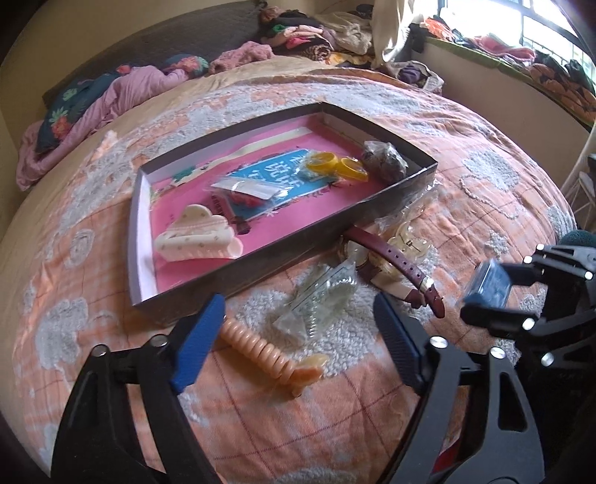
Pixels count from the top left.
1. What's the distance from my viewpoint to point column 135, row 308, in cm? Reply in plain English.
Approximately 12.3cm.
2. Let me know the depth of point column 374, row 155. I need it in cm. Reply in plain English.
I'd estimate 21.9cm.
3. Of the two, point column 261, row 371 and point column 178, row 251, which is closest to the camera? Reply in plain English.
Point column 261, row 371 is nearer the lens.
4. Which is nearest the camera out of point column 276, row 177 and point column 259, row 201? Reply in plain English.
Point column 259, row 201 is in front.
